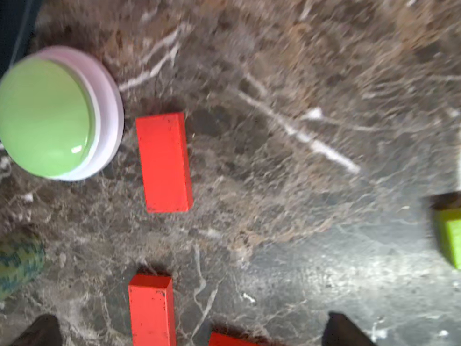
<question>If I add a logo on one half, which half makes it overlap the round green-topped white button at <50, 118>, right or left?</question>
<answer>left</answer>
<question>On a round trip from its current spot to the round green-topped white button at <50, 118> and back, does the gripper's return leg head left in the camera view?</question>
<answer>no</answer>
